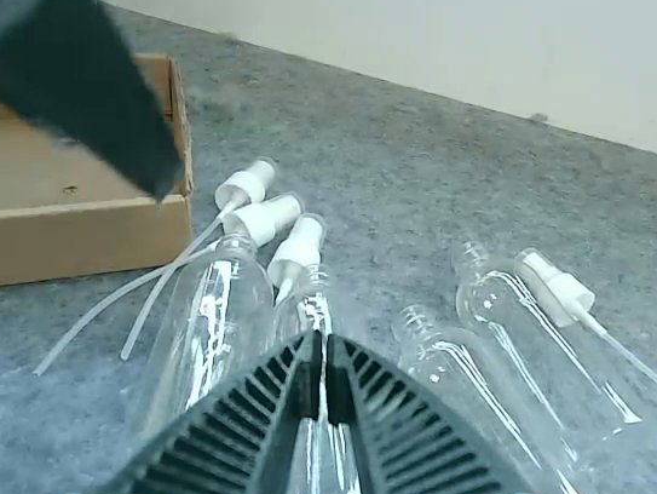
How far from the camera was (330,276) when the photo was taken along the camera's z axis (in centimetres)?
27.8

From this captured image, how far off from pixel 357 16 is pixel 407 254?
229 millimetres

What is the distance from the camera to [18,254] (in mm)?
237

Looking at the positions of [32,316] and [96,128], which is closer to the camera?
[96,128]

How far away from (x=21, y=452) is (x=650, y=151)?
17.08 inches

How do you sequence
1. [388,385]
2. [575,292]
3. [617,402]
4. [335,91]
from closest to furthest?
[388,385] < [617,402] < [575,292] < [335,91]

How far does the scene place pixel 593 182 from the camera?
36.6 cm

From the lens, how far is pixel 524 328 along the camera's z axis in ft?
0.87

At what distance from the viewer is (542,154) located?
387 millimetres

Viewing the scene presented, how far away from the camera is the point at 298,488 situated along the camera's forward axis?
0.20m

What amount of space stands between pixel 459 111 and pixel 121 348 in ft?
0.99

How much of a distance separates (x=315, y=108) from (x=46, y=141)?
175 mm

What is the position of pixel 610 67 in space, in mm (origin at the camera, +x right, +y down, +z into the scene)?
(204, -130, 382)

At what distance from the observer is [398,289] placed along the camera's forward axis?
0.904 feet

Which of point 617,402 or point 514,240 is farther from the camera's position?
point 514,240

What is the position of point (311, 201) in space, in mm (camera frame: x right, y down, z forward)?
(-10, -27, 321)

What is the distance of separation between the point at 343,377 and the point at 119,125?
0.07 metres

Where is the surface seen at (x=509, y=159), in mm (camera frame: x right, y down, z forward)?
(128, -62, 377)

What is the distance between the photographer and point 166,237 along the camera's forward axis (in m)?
0.25

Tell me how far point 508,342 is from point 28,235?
0.21m

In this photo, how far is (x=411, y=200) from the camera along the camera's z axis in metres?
0.33

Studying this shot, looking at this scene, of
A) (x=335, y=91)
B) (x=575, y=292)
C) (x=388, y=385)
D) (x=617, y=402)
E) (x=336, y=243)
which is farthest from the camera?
(x=335, y=91)
